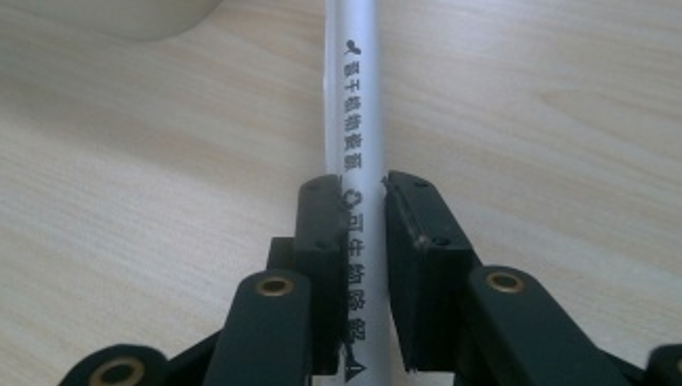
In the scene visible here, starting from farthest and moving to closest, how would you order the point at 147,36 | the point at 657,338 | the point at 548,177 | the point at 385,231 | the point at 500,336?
the point at 147,36, the point at 548,177, the point at 657,338, the point at 385,231, the point at 500,336

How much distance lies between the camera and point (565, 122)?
0.161 m

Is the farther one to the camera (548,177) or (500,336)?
(548,177)

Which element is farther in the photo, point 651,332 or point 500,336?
point 651,332

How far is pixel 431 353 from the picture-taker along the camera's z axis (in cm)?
7.9

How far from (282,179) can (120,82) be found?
84 millimetres

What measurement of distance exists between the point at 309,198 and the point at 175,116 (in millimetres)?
99

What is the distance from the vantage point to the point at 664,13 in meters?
0.188

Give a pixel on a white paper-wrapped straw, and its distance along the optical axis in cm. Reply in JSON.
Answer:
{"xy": [353, 84], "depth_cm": 11.5}

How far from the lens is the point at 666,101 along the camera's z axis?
0.541 feet

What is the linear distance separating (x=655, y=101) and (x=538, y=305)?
138 mm

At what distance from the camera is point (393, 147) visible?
0.518 feet

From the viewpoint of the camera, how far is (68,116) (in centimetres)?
17.0

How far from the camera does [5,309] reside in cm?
13.2

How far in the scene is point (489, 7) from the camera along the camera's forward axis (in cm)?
19.3

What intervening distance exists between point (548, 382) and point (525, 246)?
0.303 feet

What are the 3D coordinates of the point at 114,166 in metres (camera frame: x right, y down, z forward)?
(-0.081, -0.009, 0.158)

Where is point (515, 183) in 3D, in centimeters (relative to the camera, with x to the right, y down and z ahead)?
(5.6, -0.3, 15.0)
